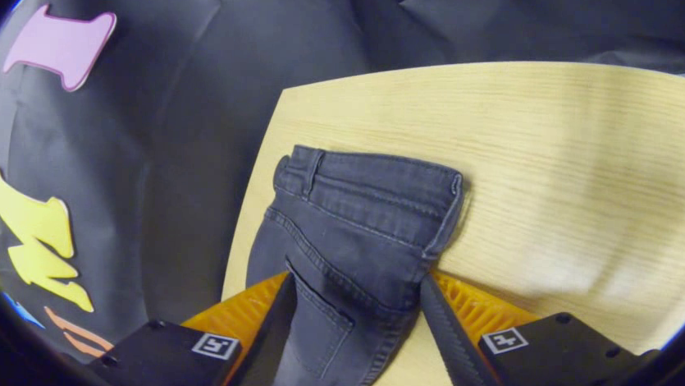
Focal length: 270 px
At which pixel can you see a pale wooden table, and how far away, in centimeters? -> (565, 137), 9 cm
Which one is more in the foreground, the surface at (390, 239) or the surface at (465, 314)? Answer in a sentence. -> The nearer one is the surface at (465, 314).
